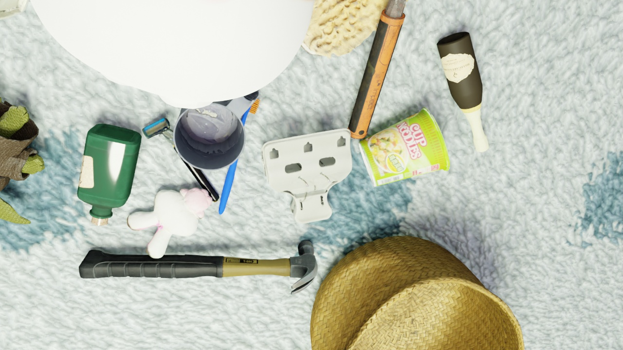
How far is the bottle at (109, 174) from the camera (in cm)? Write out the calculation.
Edges: (116, 125), (96, 224)
Physical size across the line of sight ≈ 13.3 cm
Apparent size = √((116 − 96)² + (224 − 125)²) = 101 px
Focal length ≈ 450 px
Depth = focal length × physical size ÷ apparent size = 450 × 13.3 ÷ 101 = 59.3 cm
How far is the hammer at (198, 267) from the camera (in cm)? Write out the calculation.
Edges: (82, 277), (317, 265)
Physical size across the line of sight ≈ 34.0 cm
Apparent size = √((317 − 82)² + (277 − 265)²) = 235 px
Depth = focal length × physical size ÷ apparent size = 450 × 34.0 ÷ 235 = 65.1 cm
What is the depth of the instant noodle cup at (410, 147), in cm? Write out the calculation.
Edges: (364, 164), (442, 136)
Physical size across the line of sight ≈ 12.0 cm
Apparent size = √((442 − 364)² + (164 − 136)²) = 83 px
Depth = focal length × physical size ÷ apparent size = 450 × 12.0 ÷ 83 = 65.1 cm
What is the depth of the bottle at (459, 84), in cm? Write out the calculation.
Edges: (451, 34), (482, 152)
Physical size across the line of sight ≈ 18.0 cm
Apparent size = √((482 − 451)² + (152 − 34)²) = 122 px
Depth = focal length × physical size ÷ apparent size = 450 × 18.0 ÷ 122 = 66.4 cm
